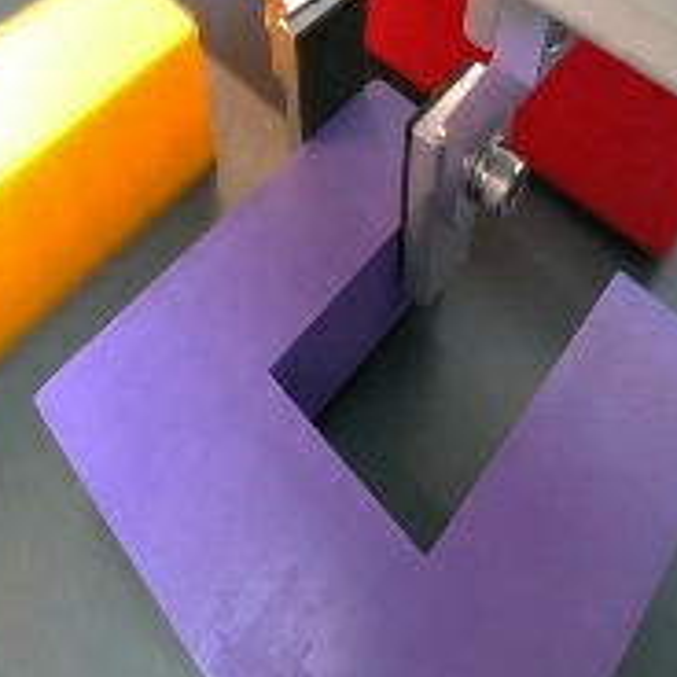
the point at (653, 347) depth estimate = 119 millimeters
the point at (174, 310) or the point at (454, 9) in front = the point at (174, 310)
depth to the point at (447, 572) = 101 millimeters
depth reading for the point at (270, 502) = 107 millimeters
measured depth of the point at (458, 167) = 118 millimeters
depth reading for the point at (285, 612) = 99 millimeters
